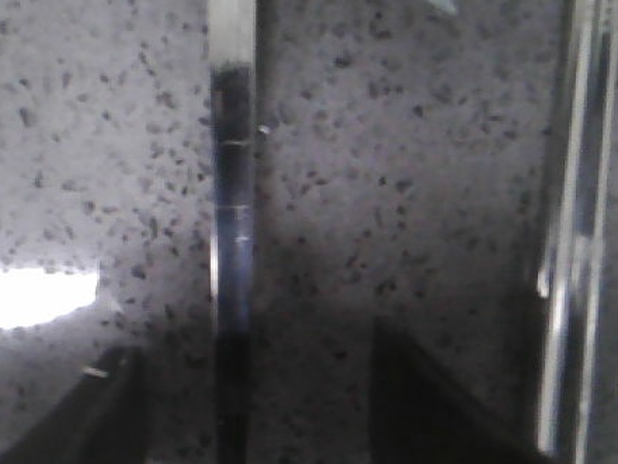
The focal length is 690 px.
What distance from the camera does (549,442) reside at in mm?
133

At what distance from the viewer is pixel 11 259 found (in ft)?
0.396

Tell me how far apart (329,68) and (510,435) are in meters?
0.067

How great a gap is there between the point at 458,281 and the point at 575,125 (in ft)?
0.112

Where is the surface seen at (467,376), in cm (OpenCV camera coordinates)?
(2.9, 2.6, 13.1)

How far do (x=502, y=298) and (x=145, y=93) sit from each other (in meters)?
0.074

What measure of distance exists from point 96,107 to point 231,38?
0.027m

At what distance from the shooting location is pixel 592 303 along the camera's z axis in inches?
5.17

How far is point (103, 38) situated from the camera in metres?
0.117

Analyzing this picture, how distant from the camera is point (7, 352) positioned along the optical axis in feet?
0.402

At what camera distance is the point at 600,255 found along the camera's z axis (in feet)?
0.428

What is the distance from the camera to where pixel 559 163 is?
127 mm

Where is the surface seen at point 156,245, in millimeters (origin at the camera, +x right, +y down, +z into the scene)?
(-27, 2, 123)

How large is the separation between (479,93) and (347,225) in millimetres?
33

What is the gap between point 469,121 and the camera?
0.411 feet

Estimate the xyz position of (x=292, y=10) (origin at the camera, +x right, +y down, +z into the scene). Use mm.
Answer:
(-3, -39, 120)

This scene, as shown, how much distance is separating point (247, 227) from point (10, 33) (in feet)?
0.175

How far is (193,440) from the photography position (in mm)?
128
